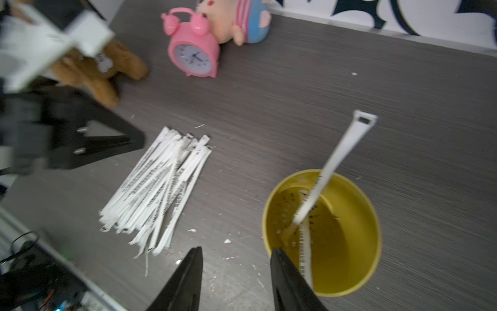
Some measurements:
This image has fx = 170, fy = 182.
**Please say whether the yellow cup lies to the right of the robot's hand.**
Yes.

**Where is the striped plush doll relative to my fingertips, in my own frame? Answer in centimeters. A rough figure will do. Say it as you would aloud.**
Zero centimetres left, seventeen centimetres up, thirty-nine centimetres forward.

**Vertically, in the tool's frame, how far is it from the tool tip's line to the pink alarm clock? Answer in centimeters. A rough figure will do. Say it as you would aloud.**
Twelve centimetres up.

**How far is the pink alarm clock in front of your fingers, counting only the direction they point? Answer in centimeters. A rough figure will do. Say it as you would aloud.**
Thirty-five centimetres.

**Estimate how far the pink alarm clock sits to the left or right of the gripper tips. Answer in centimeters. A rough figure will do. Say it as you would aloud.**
Ten centimetres left.

